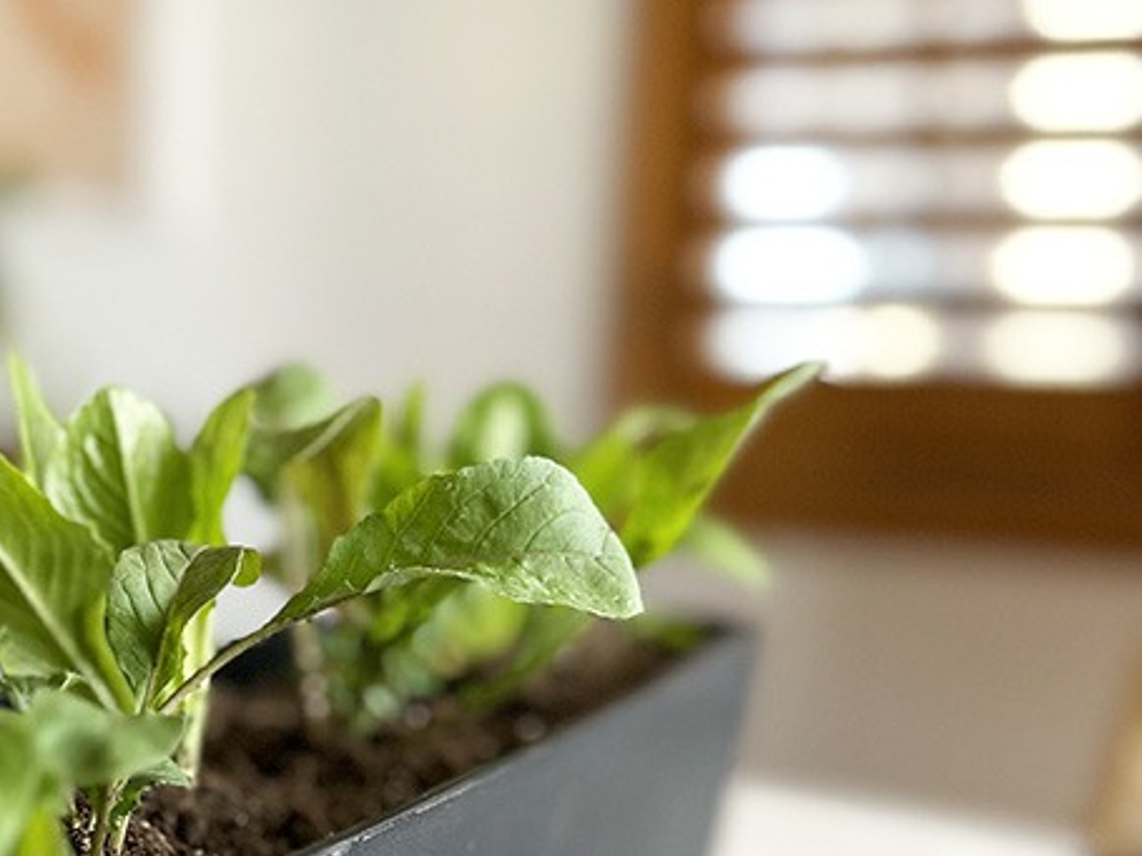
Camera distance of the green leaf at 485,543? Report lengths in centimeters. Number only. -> 57
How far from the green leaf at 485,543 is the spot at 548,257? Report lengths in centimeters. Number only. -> 206
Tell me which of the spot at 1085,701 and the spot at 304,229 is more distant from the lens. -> spot at 304,229
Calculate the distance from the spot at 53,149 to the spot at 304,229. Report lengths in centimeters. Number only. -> 38
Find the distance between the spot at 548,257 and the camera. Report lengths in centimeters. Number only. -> 254
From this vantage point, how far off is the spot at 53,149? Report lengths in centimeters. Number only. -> 292
